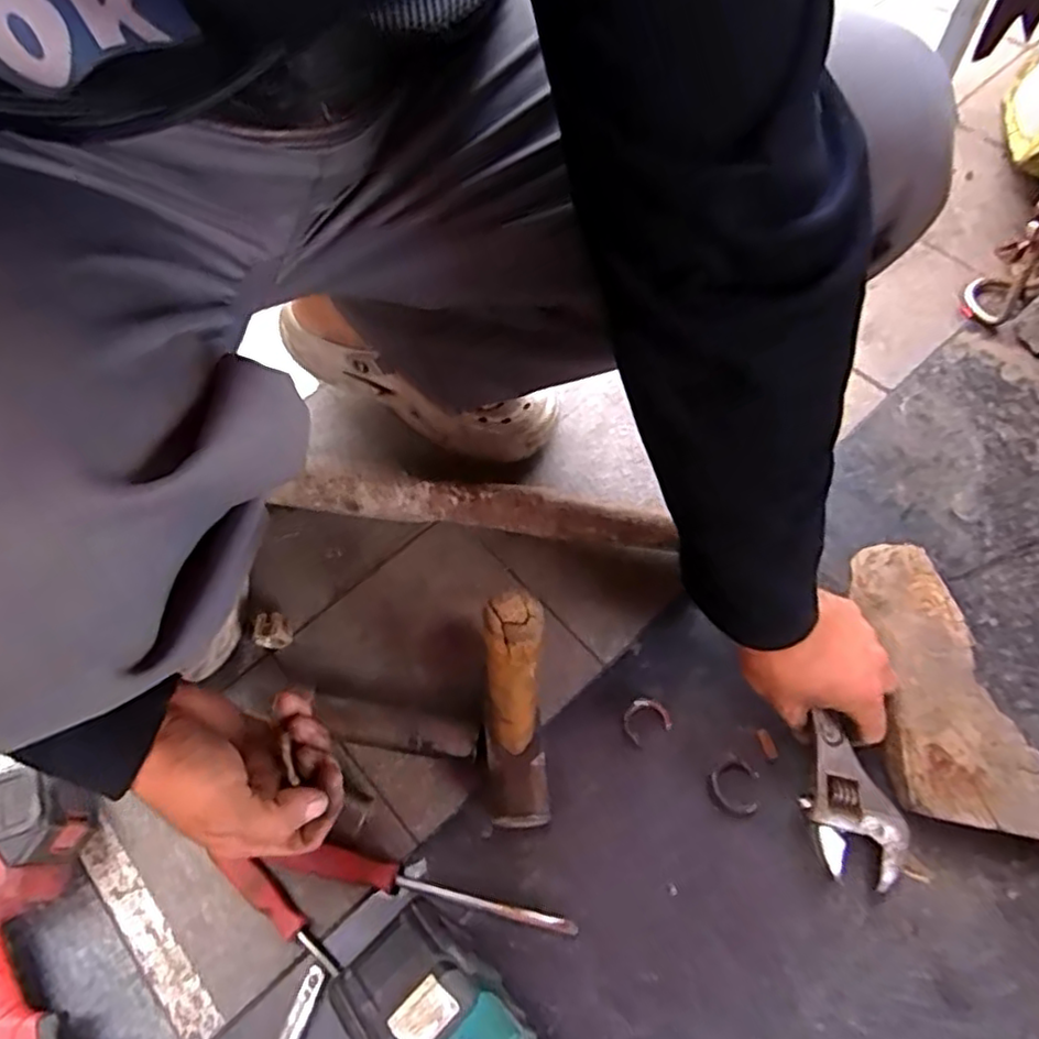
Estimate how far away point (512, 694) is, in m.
0.421
